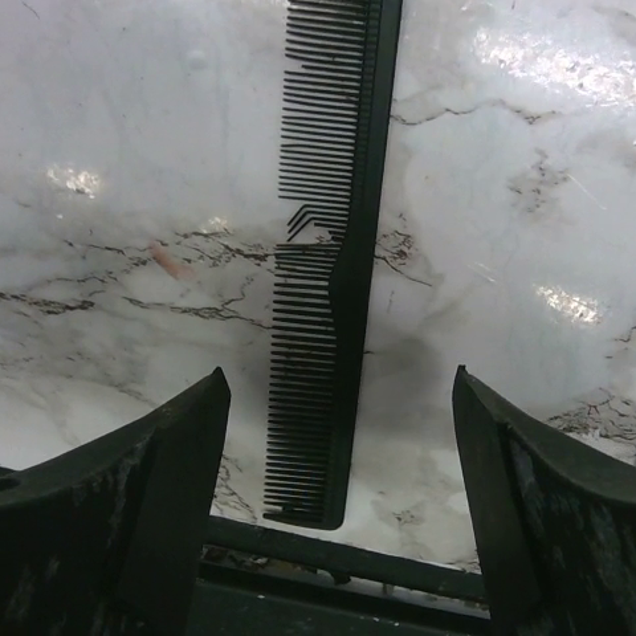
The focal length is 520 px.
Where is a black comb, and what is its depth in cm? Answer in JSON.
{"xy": [333, 265], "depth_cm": 15.0}
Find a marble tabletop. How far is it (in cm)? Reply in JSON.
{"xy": [571, 172], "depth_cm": 14.0}
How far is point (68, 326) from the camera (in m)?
0.159
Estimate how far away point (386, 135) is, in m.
0.136
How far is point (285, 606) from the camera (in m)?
0.209
